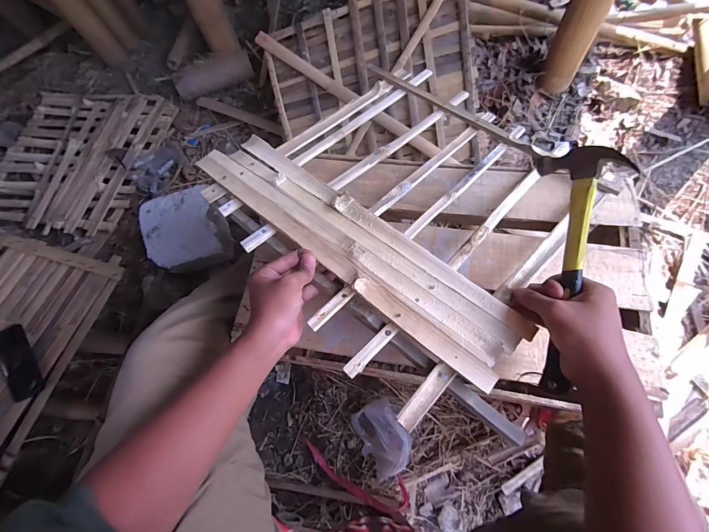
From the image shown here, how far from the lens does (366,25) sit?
2.583 ft

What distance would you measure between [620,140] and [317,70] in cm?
88.0

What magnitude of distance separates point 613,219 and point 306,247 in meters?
0.463

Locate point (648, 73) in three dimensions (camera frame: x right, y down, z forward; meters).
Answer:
(0.899, -0.589, 0.974)

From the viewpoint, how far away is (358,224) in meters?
0.454

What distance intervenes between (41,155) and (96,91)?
0.331 m

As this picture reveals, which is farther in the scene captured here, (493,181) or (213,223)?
(213,223)

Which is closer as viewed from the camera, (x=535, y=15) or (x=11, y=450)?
(x=11, y=450)

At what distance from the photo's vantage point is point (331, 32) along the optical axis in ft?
2.636

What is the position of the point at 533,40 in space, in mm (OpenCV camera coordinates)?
(549, -691, 977)

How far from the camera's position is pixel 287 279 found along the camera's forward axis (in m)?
0.374

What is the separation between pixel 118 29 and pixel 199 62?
433 millimetres

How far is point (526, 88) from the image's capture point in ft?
3.287

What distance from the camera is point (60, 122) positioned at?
1.055 meters

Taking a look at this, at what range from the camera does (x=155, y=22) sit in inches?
48.78

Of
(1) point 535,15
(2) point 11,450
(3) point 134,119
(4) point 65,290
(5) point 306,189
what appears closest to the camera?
(5) point 306,189

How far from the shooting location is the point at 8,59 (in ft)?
3.872

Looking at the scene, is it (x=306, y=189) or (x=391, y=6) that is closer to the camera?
(x=306, y=189)

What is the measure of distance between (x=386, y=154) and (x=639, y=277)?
0.419 meters

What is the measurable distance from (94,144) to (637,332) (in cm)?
141.3

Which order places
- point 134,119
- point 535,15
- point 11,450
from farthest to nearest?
1. point 134,119
2. point 535,15
3. point 11,450

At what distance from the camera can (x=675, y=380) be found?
0.695m

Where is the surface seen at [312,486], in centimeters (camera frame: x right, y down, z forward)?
(-8.9, 46.4, 67.1)
